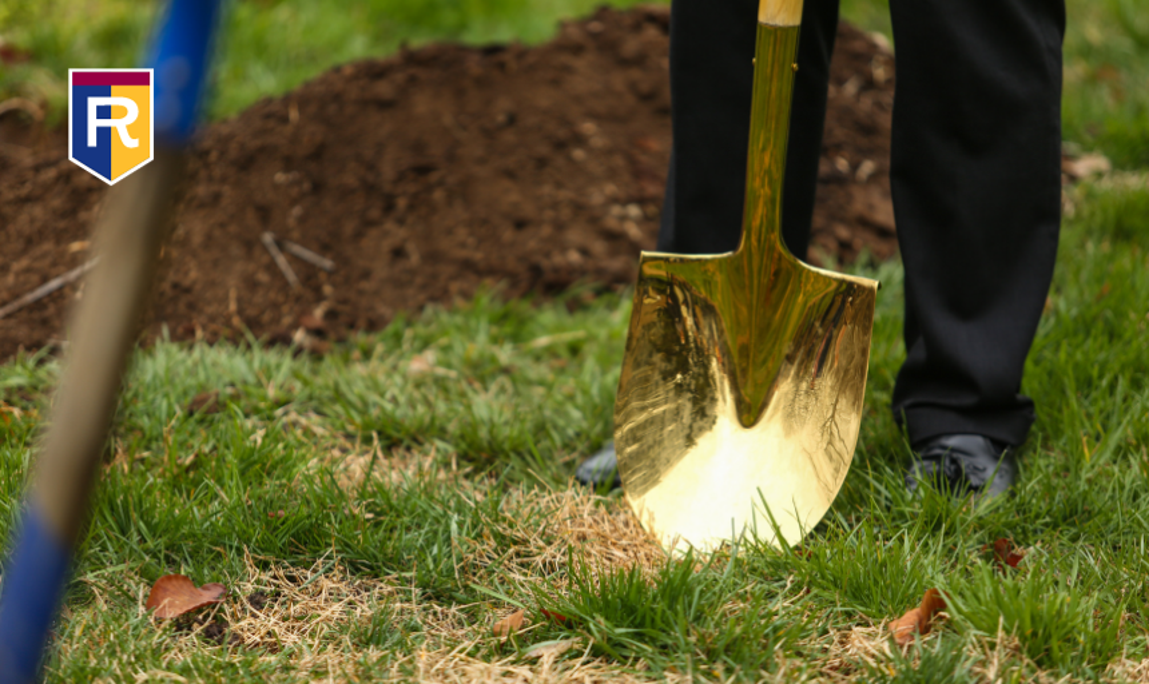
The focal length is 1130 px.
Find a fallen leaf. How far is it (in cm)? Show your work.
Position in the image: (182, 596)
Edges: (147, 599), (226, 592)
Size in the image = √((226 - 147)² + (599 - 592)²) = 79 px
Real size ≈ 6.7 cm
Distance = focal length × real size / size in the image = 1130 × 6.7 / 79 = 95.8 cm
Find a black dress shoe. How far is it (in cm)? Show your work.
Position in the image: (963, 465)
Edges: (914, 462), (1016, 468)
Size in the image = √((1016 - 914)² + (468 - 462)²) = 102 px
Real size ≈ 9.8 cm
Distance = focal length × real size / size in the image = 1130 × 9.8 / 102 = 108.6 cm
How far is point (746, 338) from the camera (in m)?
1.080
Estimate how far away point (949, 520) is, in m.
1.037
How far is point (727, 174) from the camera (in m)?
1.166
